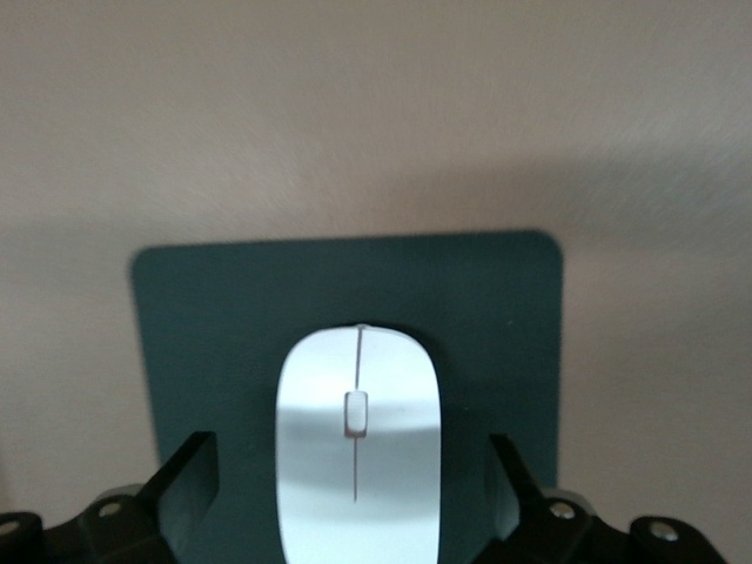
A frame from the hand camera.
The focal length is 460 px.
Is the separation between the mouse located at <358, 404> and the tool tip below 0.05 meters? yes
